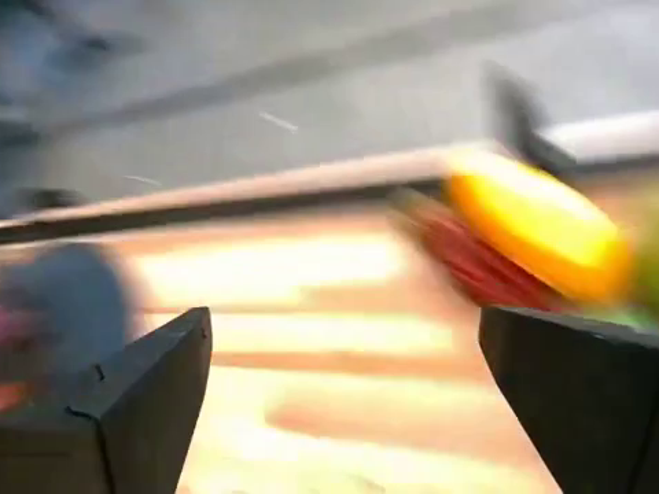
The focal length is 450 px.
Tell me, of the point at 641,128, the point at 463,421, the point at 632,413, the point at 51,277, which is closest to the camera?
the point at 632,413

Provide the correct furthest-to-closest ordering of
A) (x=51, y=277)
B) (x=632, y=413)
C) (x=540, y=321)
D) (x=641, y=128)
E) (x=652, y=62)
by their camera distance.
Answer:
1. (x=652, y=62)
2. (x=51, y=277)
3. (x=641, y=128)
4. (x=540, y=321)
5. (x=632, y=413)

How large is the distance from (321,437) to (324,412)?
0.016 metres

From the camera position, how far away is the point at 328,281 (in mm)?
358

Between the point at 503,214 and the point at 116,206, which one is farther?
the point at 116,206

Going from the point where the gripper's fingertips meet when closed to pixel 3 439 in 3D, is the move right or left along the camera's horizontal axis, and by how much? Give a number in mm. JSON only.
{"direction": "left", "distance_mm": 35}

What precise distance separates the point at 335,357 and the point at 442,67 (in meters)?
1.526

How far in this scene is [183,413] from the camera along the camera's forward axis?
83 millimetres

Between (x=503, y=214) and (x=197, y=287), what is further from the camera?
(x=197, y=287)

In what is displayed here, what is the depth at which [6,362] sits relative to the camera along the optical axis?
39.8cm

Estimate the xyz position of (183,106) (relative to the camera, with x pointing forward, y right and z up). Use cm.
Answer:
(215.9, -72.4, 69.7)

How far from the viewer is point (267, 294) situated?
0.376 m

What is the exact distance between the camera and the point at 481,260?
0.995 feet

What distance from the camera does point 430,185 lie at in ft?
1.194

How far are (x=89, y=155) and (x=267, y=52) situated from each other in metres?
1.085

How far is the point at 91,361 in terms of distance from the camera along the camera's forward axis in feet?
1.339

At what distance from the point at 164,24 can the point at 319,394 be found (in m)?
2.968

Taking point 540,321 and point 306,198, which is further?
point 306,198

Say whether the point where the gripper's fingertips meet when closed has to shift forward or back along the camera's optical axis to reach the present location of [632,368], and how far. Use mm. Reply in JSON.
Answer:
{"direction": "back", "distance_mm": 40}

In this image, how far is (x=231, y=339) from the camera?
1.206 ft

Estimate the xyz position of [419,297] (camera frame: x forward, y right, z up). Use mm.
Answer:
(324, 64, -36)

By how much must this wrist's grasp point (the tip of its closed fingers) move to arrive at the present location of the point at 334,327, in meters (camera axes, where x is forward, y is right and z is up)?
(0.228, -0.001, -0.042)

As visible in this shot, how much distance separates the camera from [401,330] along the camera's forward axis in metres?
0.317

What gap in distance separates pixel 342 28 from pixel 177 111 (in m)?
0.879

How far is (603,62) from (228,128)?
1.382m

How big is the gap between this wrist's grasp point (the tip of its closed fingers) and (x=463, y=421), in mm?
202

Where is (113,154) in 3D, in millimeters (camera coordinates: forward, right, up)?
(2198, -1100, 472)
